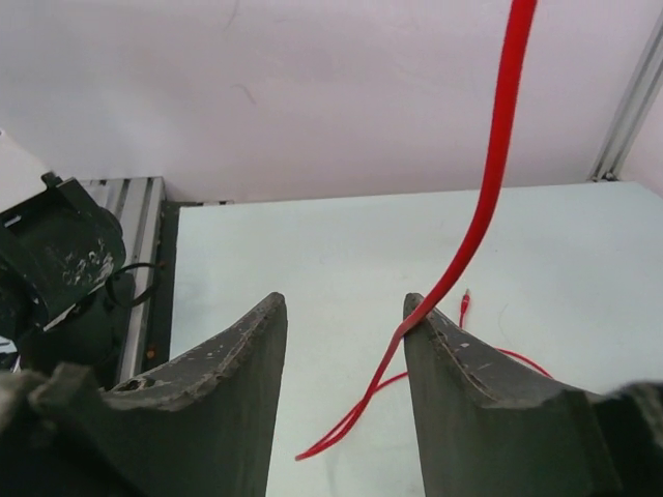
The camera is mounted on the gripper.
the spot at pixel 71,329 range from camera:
31.5 cm
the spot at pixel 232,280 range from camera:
45.6 cm
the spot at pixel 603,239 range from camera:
55.7 cm
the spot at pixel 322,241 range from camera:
51.8 cm
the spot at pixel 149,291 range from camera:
40.1 cm
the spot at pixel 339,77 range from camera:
58.1 cm
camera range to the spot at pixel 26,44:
49.0 cm
